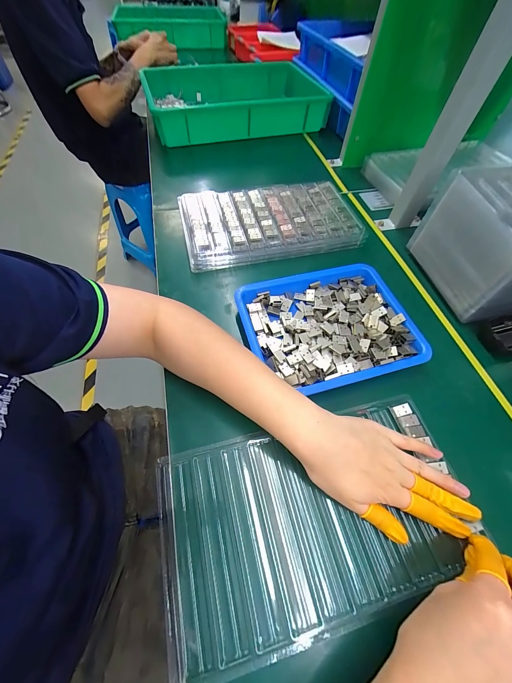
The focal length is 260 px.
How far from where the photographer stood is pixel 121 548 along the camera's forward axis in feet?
1.190

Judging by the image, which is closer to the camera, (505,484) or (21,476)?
(21,476)

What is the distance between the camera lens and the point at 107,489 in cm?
36.3

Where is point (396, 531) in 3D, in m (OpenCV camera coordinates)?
(0.124, 0.167, 0.232)

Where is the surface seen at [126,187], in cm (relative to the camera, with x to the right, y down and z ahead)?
(-54.9, -65.4, 112.8)

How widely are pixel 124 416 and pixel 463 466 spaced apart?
19.42 inches

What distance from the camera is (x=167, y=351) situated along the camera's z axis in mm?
291

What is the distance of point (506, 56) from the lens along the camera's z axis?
0.997 feet

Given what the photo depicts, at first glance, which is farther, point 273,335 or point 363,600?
point 273,335

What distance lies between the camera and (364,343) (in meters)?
0.330

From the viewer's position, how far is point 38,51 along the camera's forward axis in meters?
0.703

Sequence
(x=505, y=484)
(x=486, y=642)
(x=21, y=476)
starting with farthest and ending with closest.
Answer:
(x=505, y=484) → (x=21, y=476) → (x=486, y=642)

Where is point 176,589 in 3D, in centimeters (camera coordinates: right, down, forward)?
(-6.9, 21.4, 22.9)

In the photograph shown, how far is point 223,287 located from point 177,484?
0.870ft

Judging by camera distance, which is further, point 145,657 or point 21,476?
point 145,657

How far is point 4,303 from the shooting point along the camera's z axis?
7.17 inches

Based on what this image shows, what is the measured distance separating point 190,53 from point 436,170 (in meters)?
1.161

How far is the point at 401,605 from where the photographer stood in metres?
0.214

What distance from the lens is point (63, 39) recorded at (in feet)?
2.228

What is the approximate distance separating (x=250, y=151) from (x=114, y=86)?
0.489 meters

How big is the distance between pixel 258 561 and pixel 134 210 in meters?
1.406

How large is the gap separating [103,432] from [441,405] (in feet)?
1.574

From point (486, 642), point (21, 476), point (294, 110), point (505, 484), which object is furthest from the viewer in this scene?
point (294, 110)
